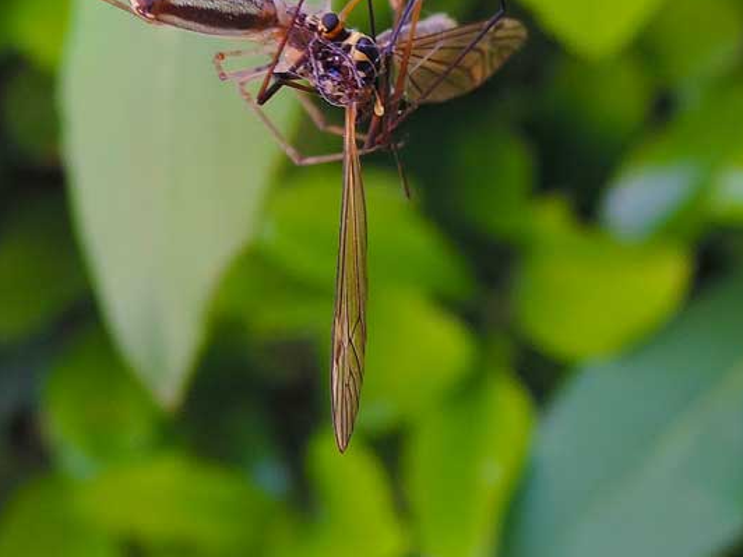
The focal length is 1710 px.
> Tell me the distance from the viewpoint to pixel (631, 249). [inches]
About 5.8 in.
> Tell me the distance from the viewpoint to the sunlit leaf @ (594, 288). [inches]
About 5.8 in.
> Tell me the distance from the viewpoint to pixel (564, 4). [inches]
About 5.5 in.
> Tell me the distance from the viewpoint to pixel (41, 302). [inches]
About 7.1 in.
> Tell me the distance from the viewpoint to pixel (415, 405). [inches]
About 6.0 in.
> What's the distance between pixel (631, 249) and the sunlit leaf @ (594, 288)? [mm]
About 5 mm.
